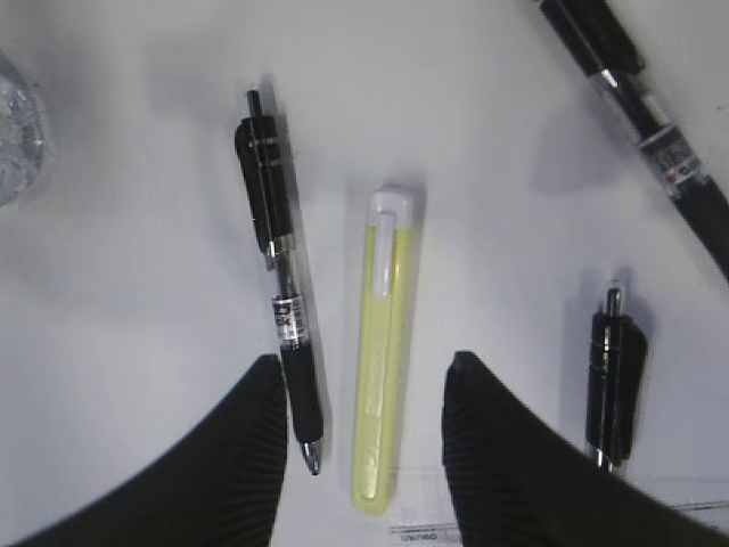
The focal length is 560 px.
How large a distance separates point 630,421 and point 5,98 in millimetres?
254

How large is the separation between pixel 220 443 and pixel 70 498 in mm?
259

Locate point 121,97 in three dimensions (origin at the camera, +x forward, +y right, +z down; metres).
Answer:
(0.219, -0.096, -0.060)

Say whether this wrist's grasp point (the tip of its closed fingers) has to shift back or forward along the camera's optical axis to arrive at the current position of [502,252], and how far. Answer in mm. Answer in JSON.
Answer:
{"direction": "forward", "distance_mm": 65}

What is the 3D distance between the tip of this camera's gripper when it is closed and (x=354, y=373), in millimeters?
96

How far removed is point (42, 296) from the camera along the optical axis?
0.847 ft

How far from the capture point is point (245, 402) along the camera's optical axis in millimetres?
94

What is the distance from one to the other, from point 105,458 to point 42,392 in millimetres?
45

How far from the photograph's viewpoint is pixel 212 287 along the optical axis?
226mm

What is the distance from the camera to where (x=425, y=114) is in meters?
0.183

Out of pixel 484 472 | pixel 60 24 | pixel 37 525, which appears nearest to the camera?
pixel 484 472

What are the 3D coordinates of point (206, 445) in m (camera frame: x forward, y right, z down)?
(0.082, -0.023, 0.028)

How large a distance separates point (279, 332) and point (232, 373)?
4.0 cm

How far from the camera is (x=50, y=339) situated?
0.263 m

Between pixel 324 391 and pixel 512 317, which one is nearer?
pixel 512 317

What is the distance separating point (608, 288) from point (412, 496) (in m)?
0.111

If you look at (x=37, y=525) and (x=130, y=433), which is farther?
(x=37, y=525)

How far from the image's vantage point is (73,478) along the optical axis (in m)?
0.281

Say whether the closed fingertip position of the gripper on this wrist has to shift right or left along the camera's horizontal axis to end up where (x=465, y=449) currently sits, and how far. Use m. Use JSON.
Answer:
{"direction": "right", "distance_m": 0.019}

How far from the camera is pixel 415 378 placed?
20.7 centimetres

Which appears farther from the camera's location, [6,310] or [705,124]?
[6,310]

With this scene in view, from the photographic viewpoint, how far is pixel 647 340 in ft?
0.584

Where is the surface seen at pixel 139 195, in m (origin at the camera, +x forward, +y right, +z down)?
(0.227, -0.092, -0.023)

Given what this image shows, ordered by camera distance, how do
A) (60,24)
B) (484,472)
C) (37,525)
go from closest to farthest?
(484,472)
(60,24)
(37,525)

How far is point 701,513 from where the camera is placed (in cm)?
18.5

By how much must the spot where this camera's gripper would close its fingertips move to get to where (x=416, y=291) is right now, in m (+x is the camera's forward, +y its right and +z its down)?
(0.078, 0.019, -0.011)

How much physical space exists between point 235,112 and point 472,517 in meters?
0.159
